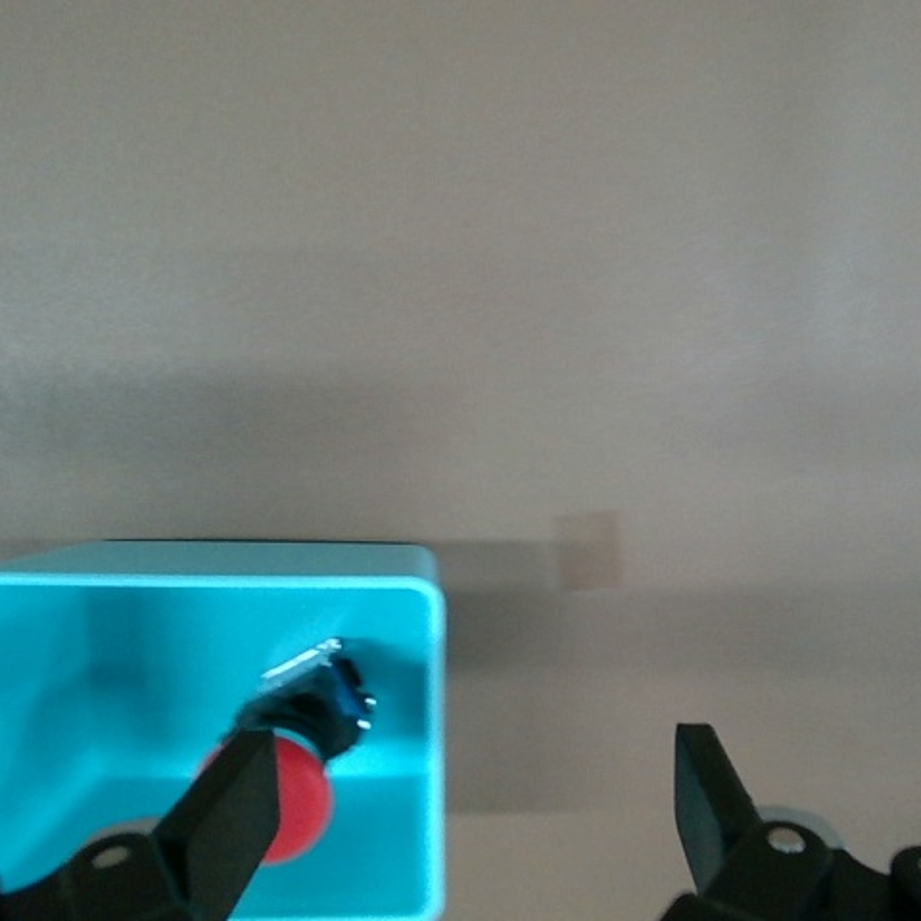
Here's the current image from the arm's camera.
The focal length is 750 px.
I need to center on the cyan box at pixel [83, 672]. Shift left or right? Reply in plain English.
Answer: left
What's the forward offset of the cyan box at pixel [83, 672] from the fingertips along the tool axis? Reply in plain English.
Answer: The cyan box at pixel [83, 672]: 9.8 centimetres.
